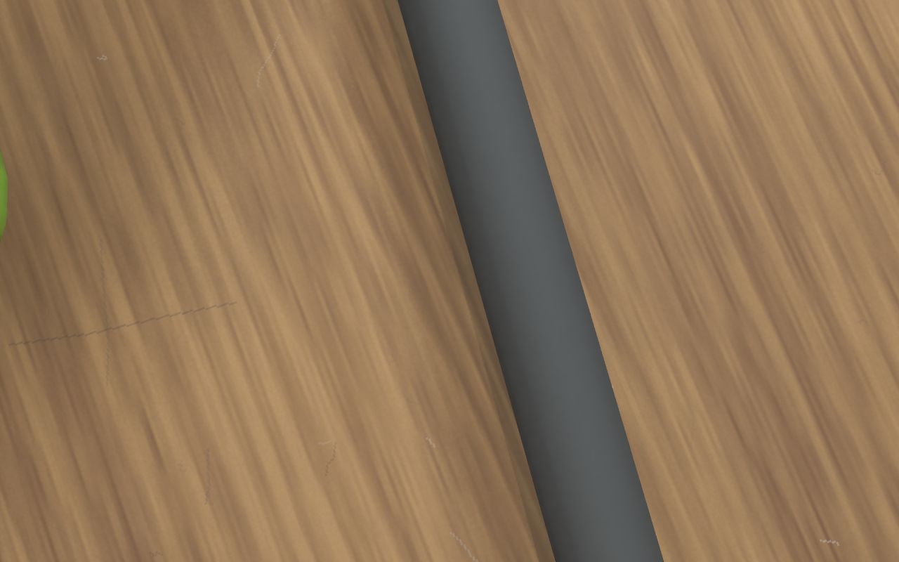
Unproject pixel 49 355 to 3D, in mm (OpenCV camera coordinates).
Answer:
(-101, 19, 469)

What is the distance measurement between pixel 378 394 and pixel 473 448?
0.090ft

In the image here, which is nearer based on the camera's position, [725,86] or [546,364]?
[546,364]

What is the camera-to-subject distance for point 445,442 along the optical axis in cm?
46.4

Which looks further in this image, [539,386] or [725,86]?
[725,86]

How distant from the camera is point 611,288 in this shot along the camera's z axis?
475 mm

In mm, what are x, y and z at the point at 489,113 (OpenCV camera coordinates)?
(10, -41, 460)

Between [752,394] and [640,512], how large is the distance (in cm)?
5.0

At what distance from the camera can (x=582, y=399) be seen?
0.44 meters

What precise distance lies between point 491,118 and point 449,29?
0.03m

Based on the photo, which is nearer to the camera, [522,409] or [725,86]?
[522,409]

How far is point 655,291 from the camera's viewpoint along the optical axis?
1.559 ft

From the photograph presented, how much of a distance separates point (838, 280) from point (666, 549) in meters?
0.08

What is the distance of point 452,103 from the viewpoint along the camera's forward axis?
46.3 cm

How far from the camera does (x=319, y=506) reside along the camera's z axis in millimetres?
459

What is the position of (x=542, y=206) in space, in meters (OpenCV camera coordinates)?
(0.023, -0.018, 0.456)

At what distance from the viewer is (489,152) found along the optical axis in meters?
0.46

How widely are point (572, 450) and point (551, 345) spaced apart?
26 mm

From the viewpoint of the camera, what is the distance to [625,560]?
1.415ft

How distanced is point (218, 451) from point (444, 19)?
12.2 cm

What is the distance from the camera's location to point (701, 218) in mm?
480
